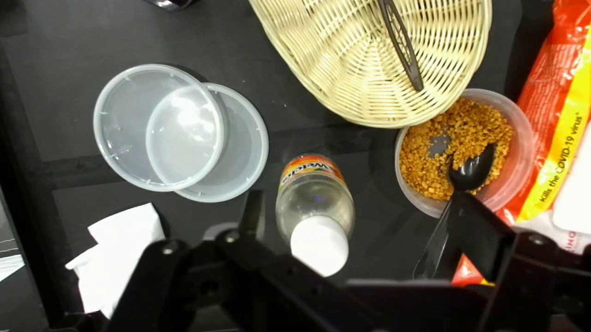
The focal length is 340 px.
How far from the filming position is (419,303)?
0.09m

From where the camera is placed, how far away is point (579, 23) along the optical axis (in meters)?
0.26

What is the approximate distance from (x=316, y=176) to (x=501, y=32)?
0.22m

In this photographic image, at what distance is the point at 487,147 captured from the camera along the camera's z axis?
1.020 ft

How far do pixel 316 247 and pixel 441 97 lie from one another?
16.6 cm

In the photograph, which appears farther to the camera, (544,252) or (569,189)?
(569,189)

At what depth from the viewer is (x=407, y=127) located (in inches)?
10.60

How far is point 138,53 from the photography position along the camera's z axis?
316 mm

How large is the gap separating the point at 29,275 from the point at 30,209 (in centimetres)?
6.9

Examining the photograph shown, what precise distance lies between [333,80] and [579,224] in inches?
9.65

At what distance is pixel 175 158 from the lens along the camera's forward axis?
0.33m

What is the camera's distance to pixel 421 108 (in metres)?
0.27

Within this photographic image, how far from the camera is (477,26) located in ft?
0.83

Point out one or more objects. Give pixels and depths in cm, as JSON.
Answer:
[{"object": "orange label", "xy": [310, 167], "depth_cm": 27.2}, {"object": "bottle", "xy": [315, 203], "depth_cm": 22.1}]

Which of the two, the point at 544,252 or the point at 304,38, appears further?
the point at 304,38

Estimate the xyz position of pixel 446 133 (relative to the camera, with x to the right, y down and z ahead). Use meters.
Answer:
(0.141, -0.030, 0.318)

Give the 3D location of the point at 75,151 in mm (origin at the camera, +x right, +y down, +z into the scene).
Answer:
(-222, -15, 340)
